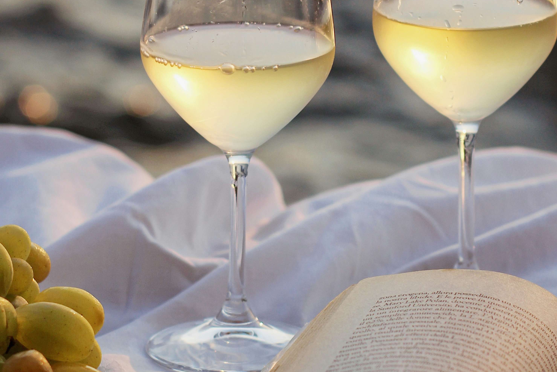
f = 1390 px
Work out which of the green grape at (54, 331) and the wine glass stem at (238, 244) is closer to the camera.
The green grape

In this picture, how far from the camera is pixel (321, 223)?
735 mm

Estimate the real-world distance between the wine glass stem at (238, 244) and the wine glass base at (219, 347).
48 mm

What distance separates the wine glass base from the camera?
622 mm

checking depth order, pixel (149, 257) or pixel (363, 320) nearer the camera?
Pixel (363, 320)

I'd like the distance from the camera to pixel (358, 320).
549 mm

